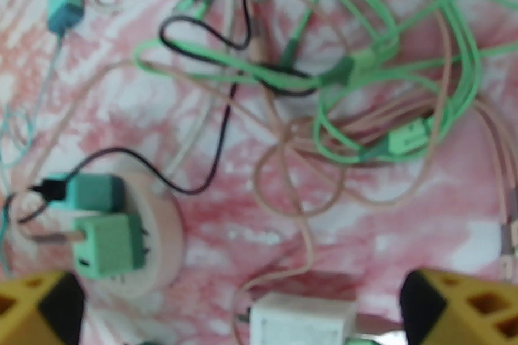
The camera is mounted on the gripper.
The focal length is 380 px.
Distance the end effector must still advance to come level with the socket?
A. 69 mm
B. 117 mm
B. 117 mm
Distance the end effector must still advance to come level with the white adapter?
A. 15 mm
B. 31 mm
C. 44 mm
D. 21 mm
C. 44 mm
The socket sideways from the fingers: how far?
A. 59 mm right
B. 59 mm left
B. 59 mm left
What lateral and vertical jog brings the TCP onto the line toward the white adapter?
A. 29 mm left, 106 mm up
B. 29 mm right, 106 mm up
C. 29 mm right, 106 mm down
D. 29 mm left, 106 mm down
C. 29 mm right, 106 mm down
